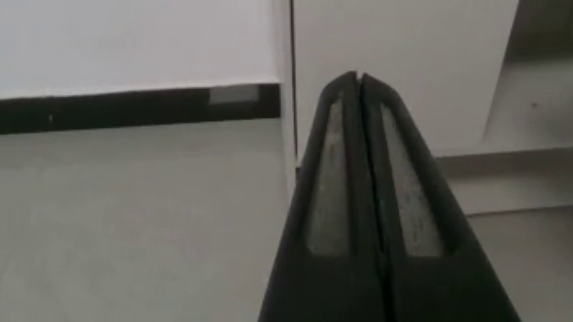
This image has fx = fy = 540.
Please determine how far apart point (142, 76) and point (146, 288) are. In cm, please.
24.5
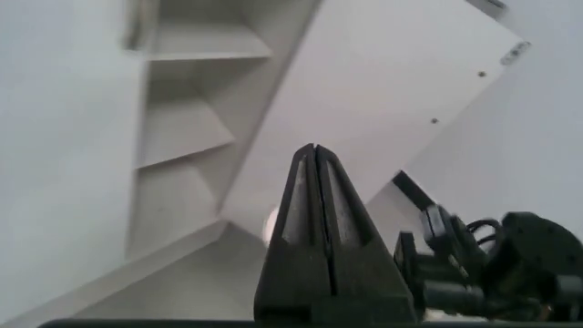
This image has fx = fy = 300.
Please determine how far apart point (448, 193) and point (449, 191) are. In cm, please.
0.8
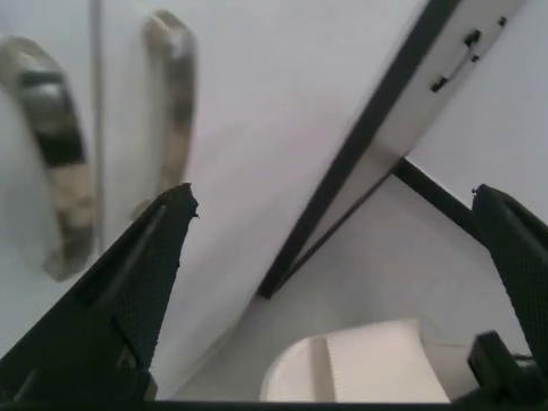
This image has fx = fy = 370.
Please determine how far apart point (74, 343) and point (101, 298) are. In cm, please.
1.1
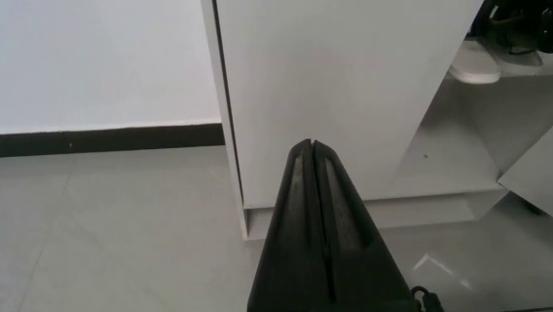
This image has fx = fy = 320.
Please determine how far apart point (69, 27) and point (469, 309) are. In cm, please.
63.1
